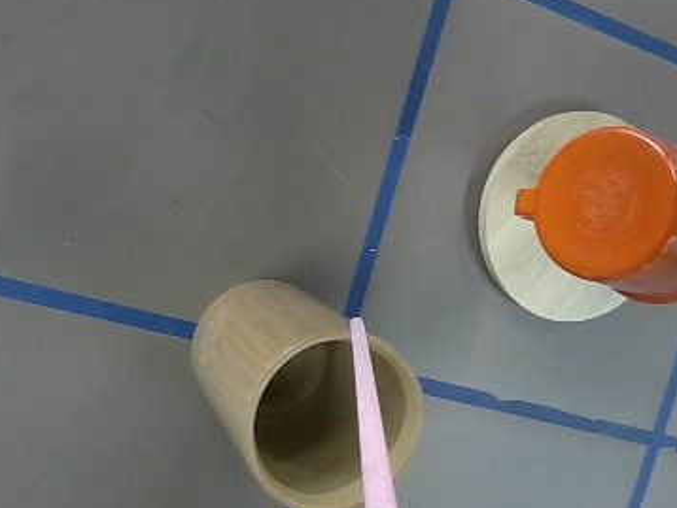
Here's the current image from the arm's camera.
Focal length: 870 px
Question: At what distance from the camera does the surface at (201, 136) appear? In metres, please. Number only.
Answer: 0.463

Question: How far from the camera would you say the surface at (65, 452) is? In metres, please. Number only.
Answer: 0.467

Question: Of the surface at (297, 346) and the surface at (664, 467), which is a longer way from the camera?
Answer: surface at (664, 467)

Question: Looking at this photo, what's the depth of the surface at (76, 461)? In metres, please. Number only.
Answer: 0.469

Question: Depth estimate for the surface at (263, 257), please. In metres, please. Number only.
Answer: 0.484

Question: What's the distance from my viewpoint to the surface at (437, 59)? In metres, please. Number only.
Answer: 0.498

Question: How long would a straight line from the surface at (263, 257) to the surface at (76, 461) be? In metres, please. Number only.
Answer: 0.150

